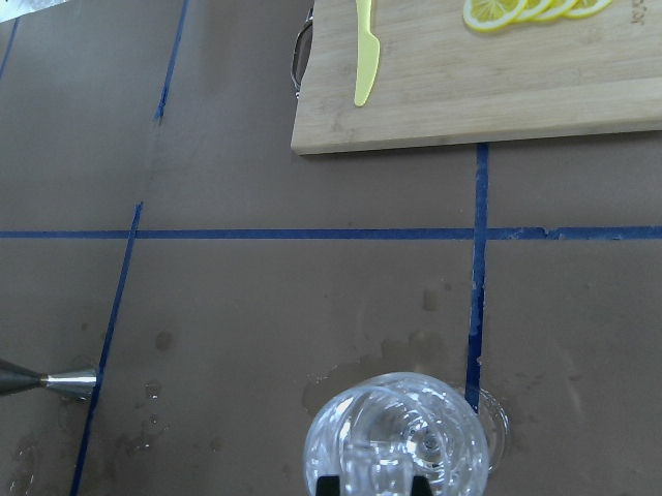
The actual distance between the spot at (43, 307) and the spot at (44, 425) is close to 0.144 m.
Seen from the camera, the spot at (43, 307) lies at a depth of 0.600 m.
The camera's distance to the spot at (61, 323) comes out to 0.578 m.
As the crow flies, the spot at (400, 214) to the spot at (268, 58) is 0.263 m.
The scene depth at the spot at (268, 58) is 0.554 m.
